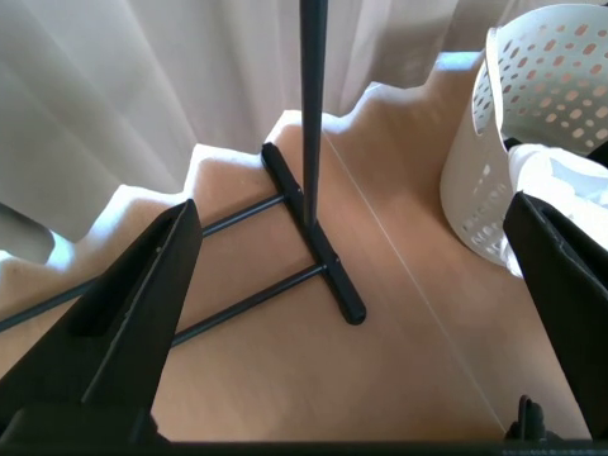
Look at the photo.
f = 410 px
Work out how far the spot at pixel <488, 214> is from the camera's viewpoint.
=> Roughly 0.662 m
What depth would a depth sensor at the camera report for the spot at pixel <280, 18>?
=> Roughly 0.696 m
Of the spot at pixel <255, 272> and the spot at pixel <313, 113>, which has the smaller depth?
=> The spot at pixel <313, 113>
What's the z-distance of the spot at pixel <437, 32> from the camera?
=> Roughly 0.810 m
